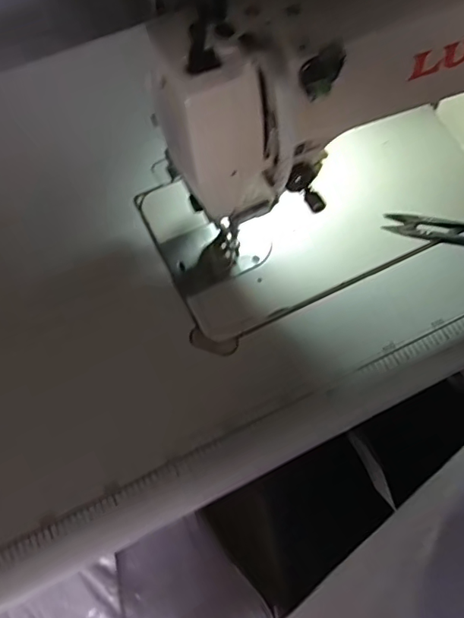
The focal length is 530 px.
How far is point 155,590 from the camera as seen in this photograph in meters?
0.795

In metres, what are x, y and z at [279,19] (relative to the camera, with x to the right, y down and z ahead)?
(0.027, -0.167, 0.309)

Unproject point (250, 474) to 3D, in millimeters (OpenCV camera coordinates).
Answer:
(18, 156, 495)

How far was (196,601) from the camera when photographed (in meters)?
0.810

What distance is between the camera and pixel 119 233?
509 millimetres

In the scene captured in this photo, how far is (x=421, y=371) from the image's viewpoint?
459 millimetres

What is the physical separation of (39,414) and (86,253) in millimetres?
153

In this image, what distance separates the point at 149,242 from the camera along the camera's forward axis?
1.661 ft

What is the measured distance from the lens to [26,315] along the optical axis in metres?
0.491

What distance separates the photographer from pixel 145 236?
1.671 ft

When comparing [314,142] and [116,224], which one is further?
[116,224]

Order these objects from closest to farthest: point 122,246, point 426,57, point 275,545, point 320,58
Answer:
point 320,58 → point 426,57 → point 122,246 → point 275,545

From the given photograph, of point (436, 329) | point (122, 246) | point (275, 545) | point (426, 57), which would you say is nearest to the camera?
point (426, 57)

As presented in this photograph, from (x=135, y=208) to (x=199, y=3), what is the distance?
0.820ft

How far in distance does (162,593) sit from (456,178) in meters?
0.708

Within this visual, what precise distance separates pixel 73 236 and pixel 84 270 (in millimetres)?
33

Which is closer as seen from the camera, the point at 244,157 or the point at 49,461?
the point at 244,157

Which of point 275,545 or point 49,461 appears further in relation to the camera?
point 275,545

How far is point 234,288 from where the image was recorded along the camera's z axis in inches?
18.52

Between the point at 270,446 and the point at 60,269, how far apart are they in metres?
0.257

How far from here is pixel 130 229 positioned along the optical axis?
511 millimetres

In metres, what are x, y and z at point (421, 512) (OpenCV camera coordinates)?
(0.163, 0.175, 0.446)

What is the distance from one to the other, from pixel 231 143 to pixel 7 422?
314 mm
